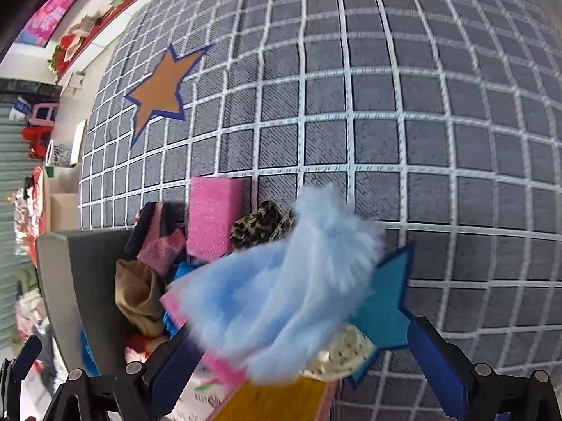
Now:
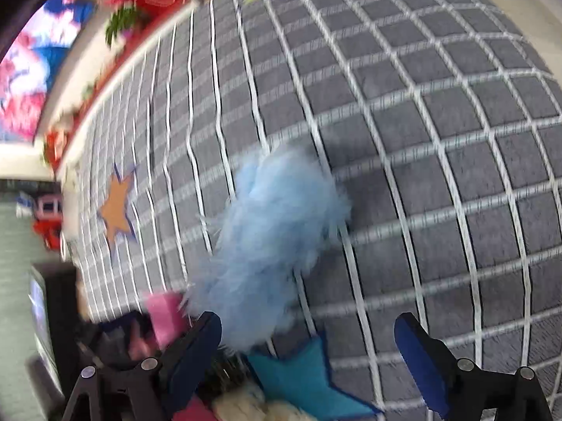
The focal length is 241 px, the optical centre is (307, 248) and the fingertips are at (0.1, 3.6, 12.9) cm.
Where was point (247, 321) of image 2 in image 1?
[343, 214]
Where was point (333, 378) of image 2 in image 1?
[405, 298]
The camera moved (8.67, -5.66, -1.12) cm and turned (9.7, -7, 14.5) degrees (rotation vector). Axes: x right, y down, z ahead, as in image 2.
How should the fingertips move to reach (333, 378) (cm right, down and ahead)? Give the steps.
Match in image 1: (405, 298)
Lens distortion: noticeable, but triangulation still works here
Corrected for the turn = (405, 298) rotated by (-9.7, 7, -14.5) degrees = (463, 313)
Shift in x = 463 - 333 = 130 px
Pixels from centre = 463 - 307 = 156 px
Depth = (focal length × move right - pixels from centre × move ahead) / shift = (241 × 8.67 - 156 × (-1.12)) / 130 = (2089.47 - (-174.72)) / 130 = 2264.19 / 130 = 17.4 cm
Right of the camera ≈ 2.1 cm
Down from the camera ≈ 10.6 cm
From the fingertips = (right, down, depth) - fingertips = (2.1, 10.6, 17.4) - (0.1, 3.6, 12.9) = (2.0, 7.0, 4.5) cm
Between the fingers? no
